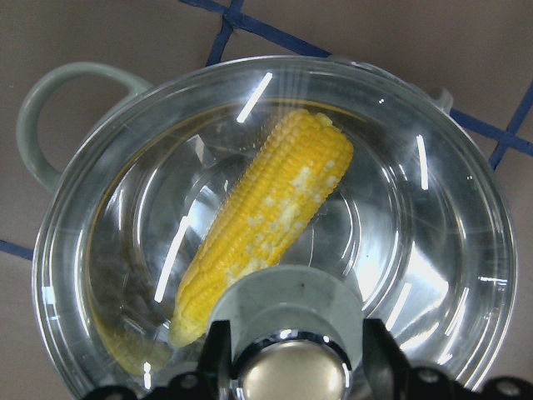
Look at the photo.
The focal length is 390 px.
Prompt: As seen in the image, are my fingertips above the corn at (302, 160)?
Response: no

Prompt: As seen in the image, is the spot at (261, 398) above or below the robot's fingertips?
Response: below

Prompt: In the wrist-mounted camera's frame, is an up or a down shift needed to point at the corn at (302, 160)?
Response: up

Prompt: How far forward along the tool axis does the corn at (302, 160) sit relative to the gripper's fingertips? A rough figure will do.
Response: 0.07 meters

